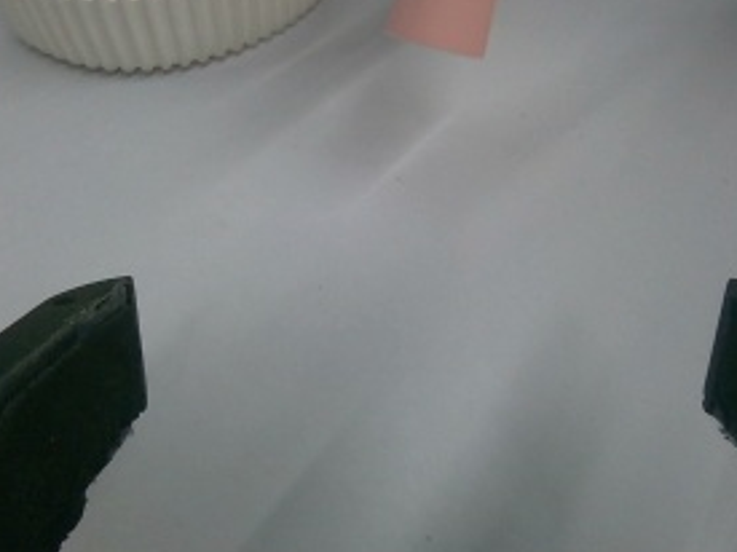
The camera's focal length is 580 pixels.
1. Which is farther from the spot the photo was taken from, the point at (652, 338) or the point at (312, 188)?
the point at (312, 188)
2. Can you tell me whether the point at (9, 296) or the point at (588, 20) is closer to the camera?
the point at (9, 296)
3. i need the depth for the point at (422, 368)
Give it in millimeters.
roughly 156 millimetres
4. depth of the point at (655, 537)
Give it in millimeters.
roughly 132 millimetres
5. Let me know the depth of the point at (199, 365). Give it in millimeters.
roughly 153 millimetres
